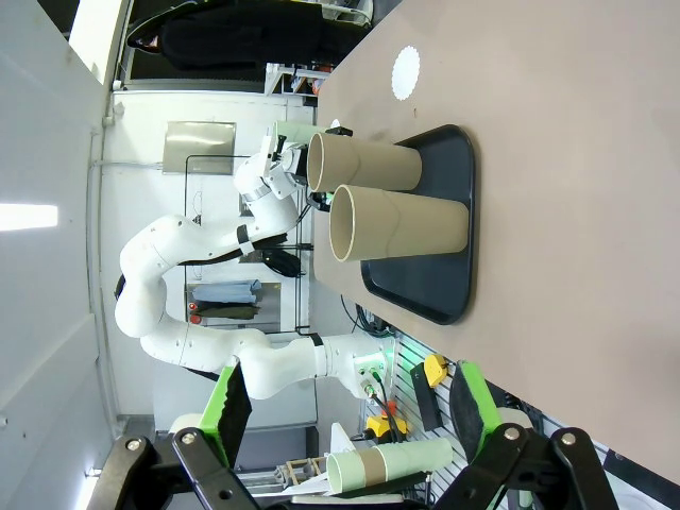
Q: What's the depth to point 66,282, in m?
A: about 2.903 meters
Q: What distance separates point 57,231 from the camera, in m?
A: about 2.709 meters
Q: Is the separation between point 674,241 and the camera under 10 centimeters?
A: no
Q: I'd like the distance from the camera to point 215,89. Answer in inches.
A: about 151.7 inches
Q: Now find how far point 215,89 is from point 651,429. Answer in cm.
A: about 451.8 centimeters
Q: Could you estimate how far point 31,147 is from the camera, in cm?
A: about 209.3 centimeters
